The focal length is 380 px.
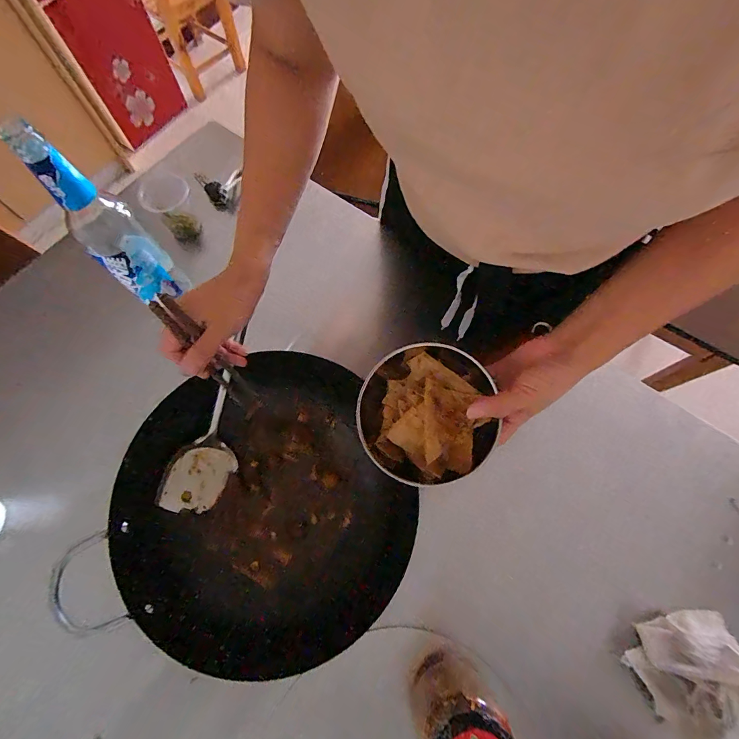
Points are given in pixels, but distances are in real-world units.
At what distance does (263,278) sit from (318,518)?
0.307 metres

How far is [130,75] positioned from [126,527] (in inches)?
61.29

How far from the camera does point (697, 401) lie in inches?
67.92

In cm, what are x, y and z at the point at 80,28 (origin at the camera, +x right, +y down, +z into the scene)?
(-84.3, -99.6, 110.2)

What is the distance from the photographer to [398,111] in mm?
688

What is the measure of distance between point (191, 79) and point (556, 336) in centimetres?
181.6

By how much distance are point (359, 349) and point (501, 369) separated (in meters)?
0.471

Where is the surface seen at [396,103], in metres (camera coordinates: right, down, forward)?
(0.048, -0.485, 0.689)

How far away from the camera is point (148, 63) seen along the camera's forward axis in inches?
52.30

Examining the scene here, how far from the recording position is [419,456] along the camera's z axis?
369mm

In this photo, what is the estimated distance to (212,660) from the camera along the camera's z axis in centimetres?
38.9

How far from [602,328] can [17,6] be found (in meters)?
1.493

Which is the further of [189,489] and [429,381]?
[189,489]

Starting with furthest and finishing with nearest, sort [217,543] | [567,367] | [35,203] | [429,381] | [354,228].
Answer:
1. [35,203]
2. [354,228]
3. [217,543]
4. [429,381]
5. [567,367]

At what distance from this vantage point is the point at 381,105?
2.279 feet

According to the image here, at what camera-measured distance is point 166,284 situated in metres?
0.484

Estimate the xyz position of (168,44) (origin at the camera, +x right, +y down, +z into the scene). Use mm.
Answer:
(-722, -1169, 1357)

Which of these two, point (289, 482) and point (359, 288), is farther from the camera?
point (359, 288)

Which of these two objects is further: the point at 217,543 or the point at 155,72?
the point at 155,72

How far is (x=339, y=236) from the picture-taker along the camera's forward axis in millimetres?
797

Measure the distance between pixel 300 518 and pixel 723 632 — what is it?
49.4 cm

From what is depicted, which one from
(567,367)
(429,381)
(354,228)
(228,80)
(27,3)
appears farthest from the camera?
(228,80)

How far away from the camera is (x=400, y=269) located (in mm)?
603
